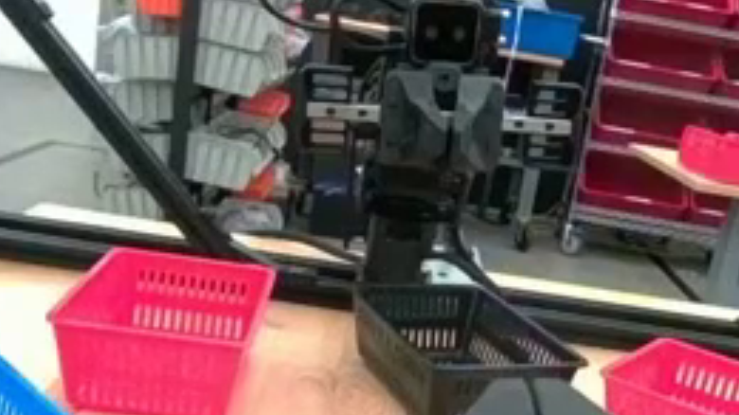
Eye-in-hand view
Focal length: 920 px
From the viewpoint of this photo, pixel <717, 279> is 273.9 centimeters away.
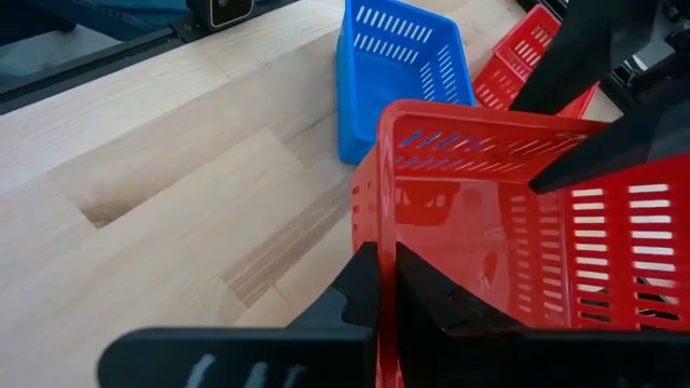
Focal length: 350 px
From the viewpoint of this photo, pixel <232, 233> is 22.8 centimeters away.
